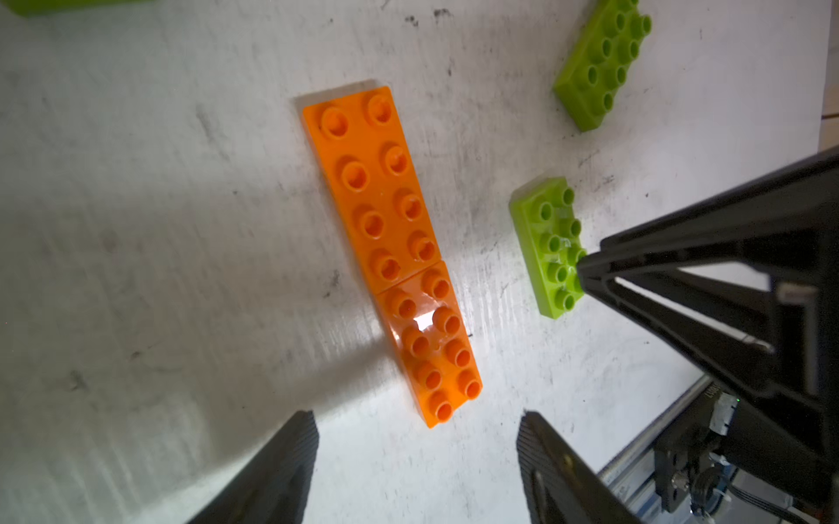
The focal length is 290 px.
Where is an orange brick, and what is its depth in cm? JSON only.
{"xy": [417, 306], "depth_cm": 11.7}
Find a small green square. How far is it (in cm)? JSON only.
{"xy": [592, 75], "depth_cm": 14.3}
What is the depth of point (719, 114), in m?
0.222
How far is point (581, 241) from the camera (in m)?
0.171
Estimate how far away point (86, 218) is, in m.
0.080
